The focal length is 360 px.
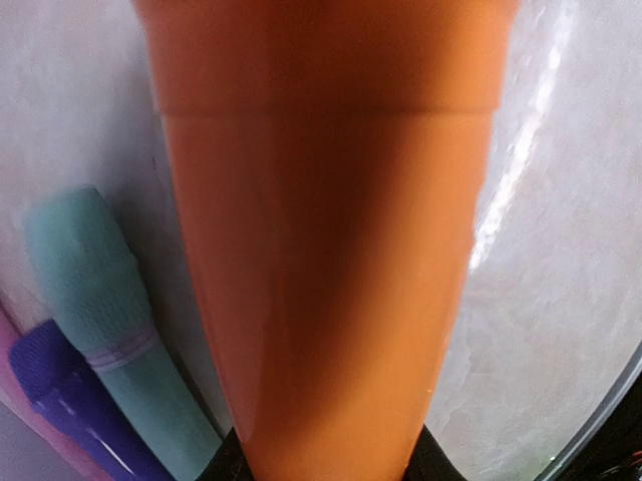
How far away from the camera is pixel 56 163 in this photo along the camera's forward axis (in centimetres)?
13.9

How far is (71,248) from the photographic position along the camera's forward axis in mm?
108

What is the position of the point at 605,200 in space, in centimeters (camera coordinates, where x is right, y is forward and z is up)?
(11.9, 11.5, 1.7)

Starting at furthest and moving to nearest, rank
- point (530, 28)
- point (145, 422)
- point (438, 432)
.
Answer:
point (438, 432)
point (145, 422)
point (530, 28)

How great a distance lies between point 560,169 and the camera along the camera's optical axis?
11.6 centimetres

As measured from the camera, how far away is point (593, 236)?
12.0 centimetres

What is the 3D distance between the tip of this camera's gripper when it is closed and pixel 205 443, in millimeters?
91

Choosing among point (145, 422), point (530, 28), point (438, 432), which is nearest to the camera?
point (530, 28)

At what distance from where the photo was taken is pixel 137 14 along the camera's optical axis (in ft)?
0.388

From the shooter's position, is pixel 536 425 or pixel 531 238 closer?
pixel 531 238

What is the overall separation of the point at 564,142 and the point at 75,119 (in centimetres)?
21.3

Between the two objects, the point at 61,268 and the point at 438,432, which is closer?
the point at 61,268

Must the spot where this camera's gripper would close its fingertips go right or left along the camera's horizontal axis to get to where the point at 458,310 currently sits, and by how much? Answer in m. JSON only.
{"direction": "right", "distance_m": 0.054}

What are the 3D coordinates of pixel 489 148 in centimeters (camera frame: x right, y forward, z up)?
(6.1, 11.8, 3.4)

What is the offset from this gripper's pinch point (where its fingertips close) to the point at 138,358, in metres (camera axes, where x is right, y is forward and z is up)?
(-0.076, 0.032, 0.003)

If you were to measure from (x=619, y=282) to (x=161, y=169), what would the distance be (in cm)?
20.9

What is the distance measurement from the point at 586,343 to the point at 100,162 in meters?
0.240

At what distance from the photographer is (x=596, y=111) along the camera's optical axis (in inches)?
4.23

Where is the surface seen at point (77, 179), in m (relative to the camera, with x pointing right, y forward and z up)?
(-0.116, 0.140, 0.029)

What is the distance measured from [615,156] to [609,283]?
0.185ft

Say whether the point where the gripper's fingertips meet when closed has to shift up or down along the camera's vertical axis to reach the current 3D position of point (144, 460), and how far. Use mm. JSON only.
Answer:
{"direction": "down", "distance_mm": 62}

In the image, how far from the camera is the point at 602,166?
0.368 feet

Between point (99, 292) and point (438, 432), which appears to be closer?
point (99, 292)

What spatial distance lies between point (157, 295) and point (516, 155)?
6.33 inches

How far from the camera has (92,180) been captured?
13.9cm

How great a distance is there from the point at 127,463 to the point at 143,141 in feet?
0.513

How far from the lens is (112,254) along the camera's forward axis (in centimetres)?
12.2
